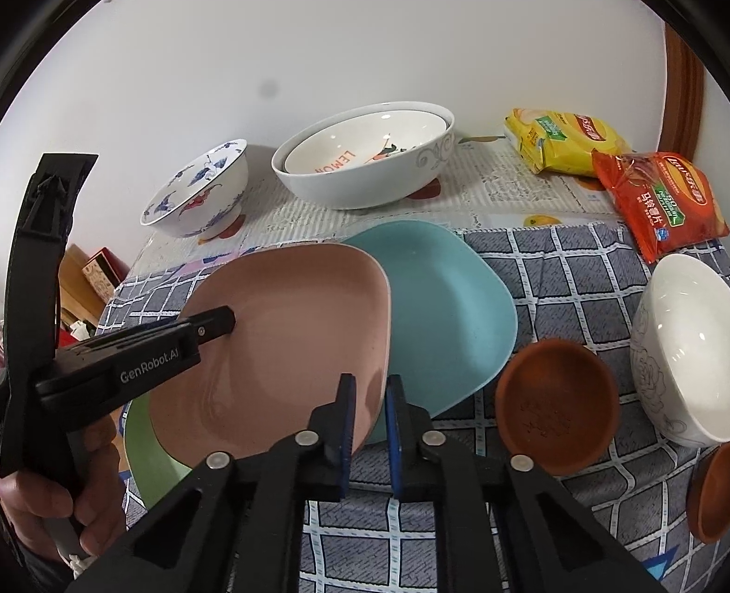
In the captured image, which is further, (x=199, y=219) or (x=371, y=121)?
(x=371, y=121)

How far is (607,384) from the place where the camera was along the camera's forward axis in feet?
0.339

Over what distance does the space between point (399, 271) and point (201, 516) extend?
19.5cm

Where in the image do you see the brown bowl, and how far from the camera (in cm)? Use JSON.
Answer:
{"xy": [558, 405], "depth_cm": 12.0}

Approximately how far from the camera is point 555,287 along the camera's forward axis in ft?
0.567

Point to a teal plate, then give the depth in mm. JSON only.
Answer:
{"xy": [448, 315], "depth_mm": 184}

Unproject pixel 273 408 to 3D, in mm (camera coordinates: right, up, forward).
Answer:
(-51, -61, 144)

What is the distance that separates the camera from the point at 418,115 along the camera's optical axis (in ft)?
0.947

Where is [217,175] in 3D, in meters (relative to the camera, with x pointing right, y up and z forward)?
(-0.162, 0.134, 0.265)

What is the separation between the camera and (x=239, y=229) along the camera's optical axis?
33.6 cm

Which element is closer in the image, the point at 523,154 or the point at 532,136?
the point at 532,136

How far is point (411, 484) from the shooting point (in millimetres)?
61

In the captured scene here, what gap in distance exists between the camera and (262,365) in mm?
162

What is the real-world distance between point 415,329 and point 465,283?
4.5cm

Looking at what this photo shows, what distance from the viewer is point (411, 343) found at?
7.08 inches

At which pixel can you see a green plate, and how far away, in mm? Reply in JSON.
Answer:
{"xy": [146, 454], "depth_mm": 155}

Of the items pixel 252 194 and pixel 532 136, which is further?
pixel 252 194

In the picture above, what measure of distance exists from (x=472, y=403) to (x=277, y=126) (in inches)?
16.43

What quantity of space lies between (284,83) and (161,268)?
0.313m

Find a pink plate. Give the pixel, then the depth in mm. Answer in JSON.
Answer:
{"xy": [290, 347], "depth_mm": 165}

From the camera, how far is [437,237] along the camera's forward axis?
19.6 cm
